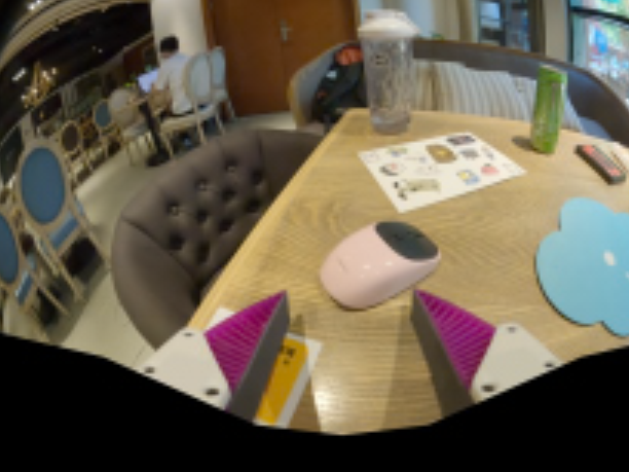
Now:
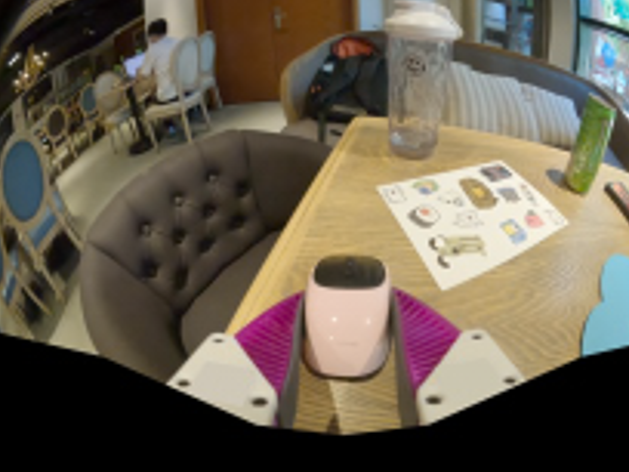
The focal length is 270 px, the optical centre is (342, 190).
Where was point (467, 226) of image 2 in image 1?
[426, 174]
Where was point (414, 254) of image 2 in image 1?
[380, 191]
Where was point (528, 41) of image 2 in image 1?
[527, 38]
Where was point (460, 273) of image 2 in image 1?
[416, 202]
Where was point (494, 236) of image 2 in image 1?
[450, 179]
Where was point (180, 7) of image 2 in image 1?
[188, 24]
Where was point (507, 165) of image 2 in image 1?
[473, 134]
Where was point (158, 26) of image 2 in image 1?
[170, 42]
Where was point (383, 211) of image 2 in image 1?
[361, 167]
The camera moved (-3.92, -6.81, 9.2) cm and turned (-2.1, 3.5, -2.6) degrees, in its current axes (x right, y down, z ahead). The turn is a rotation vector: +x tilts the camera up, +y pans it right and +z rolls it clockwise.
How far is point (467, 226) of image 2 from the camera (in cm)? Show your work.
Match in image 1: (426, 174)
Lens distortion: too large to triangulate
Estimated depth: about 26.2 cm
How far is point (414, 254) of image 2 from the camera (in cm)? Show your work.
Match in image 1: (380, 191)
Lens distortion: small
Without the rotation = (380, 191) rotated by (2.1, -3.5, 2.6) degrees = (363, 182)
Shift in y = 182 - 254 = -72 px
Pixels from centre = 182 - 190 = -8 px
Depth = (focal length * move down - pixels from centre * move ahead) / shift = (270 * (-6.81) - (-8) * 9.2) / (-72) = (-1838.7 - (-73.6)) / (-72) = -1765.1 / (-72) = 24.5 cm
